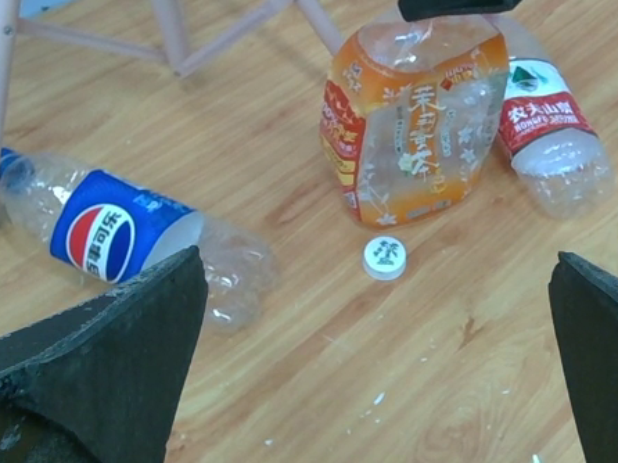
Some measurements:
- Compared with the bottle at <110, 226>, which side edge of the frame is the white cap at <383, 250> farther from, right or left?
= left
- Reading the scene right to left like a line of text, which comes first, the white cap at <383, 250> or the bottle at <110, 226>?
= the white cap
